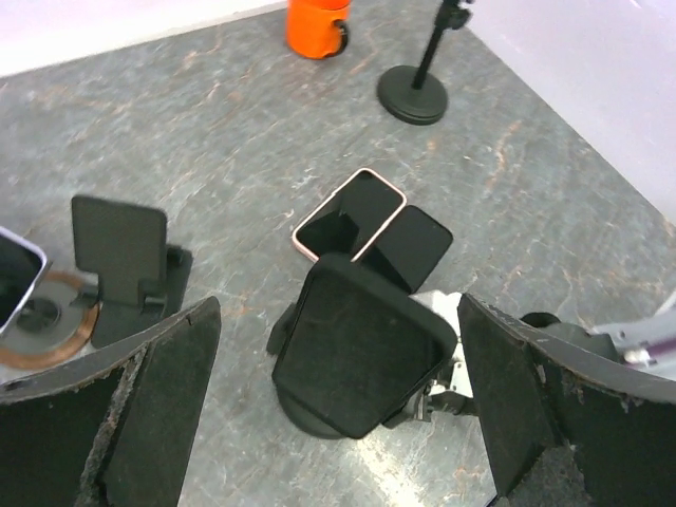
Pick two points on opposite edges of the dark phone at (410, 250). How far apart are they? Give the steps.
Real span ≈ 7.3 cm
Opposite edges: (384, 231), (433, 267)
Apparent span = √((433 − 384)² + (267 − 231)²) = 61 px
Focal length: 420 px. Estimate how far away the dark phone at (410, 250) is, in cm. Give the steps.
Distance from the camera = focal length × real span / apparent span = 420 × 7.3 / 61 = 50.3 cm
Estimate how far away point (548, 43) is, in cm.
70.1
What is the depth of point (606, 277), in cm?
56.5
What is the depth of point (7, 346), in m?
0.361
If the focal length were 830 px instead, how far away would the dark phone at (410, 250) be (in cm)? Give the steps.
Distance from the camera = focal length × real span / apparent span = 830 × 7.3 / 61 = 99.3 cm
